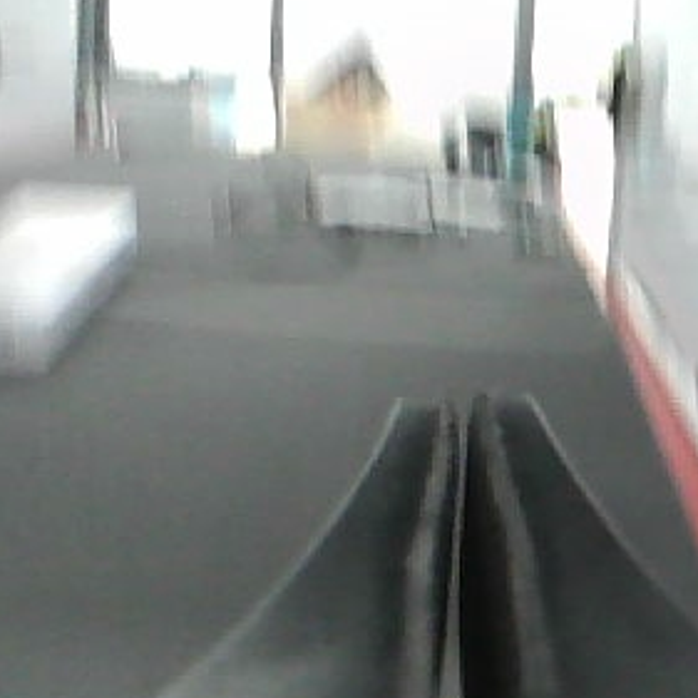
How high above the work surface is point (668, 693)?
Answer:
0.247 meters
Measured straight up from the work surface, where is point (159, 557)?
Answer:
0.000 meters
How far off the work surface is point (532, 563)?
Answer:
0.247 meters
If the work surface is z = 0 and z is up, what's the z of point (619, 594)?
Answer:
0.247 meters
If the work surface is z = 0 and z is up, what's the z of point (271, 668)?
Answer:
0.246 meters
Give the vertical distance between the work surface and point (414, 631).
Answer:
0.247 meters
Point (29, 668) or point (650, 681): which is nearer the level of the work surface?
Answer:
point (29, 668)
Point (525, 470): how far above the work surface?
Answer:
0.248 meters
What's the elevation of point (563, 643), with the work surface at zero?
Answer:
0.247 meters
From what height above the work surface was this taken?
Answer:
0.287 meters
